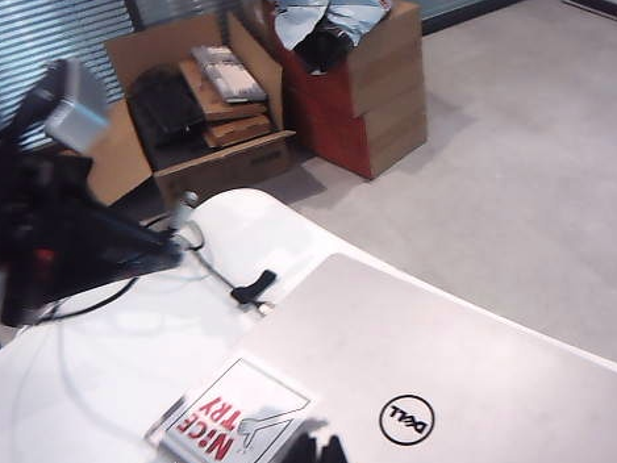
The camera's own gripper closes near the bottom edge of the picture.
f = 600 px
(1) What's the remaining forward stroke to the laptop at (482, 433)?
[A] 21.9 centimetres [B] 11.1 centimetres
Solution: A
(2) Gripper needs to go left or right to reach the laptop at (482, 433)?
[A] right [B] left
Solution: A
